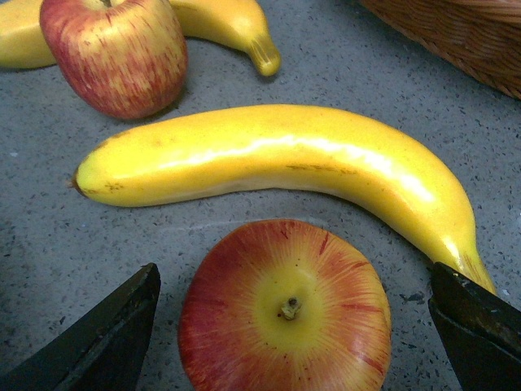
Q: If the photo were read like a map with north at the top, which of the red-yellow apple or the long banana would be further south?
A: the red-yellow apple
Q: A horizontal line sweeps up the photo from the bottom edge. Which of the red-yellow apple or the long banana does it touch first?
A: the red-yellow apple
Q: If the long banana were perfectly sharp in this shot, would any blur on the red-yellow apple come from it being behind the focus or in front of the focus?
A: in front of the focus
